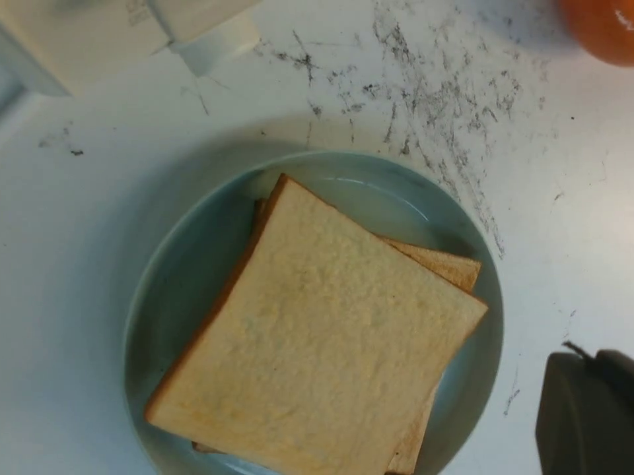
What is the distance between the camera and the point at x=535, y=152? The z-distance from the camera to the point at x=535, y=152 is 32.1 cm.
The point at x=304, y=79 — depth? The camera depth at the point at x=304, y=79 is 27.9 cm.
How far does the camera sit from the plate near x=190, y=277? The plate near x=190, y=277 sits 27.3 cm from the camera.
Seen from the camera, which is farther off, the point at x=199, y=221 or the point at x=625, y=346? In this photo, of the point at x=199, y=221 and the point at x=625, y=346, the more distant one is the point at x=625, y=346.
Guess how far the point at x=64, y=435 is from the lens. The point at x=64, y=435 has a depth from the camera of 26.8 cm.
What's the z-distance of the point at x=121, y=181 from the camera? Along the camera's viewing axis, the point at x=121, y=181 is 26.2 cm out.
